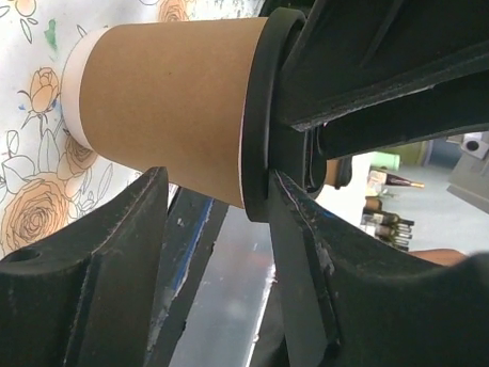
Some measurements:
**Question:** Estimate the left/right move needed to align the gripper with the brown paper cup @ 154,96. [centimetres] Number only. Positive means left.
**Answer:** +2.4

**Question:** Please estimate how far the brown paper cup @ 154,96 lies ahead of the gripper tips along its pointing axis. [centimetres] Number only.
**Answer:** 2.9

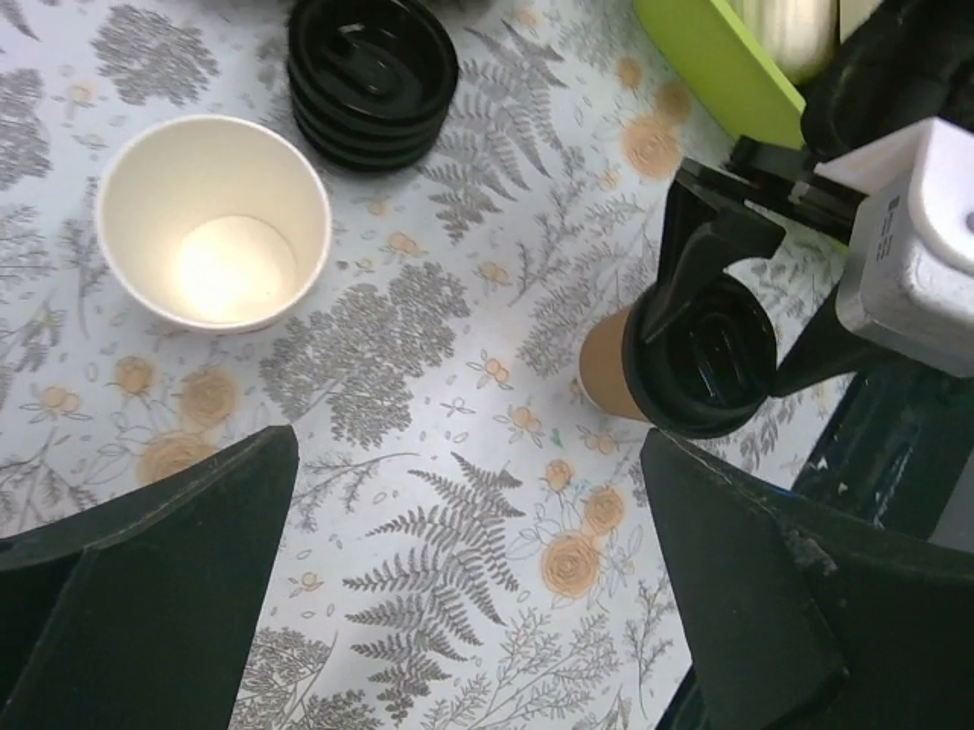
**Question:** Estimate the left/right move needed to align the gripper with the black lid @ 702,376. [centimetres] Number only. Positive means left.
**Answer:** -11.4

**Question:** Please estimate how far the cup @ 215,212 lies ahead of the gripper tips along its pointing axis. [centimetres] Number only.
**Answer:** 17.7

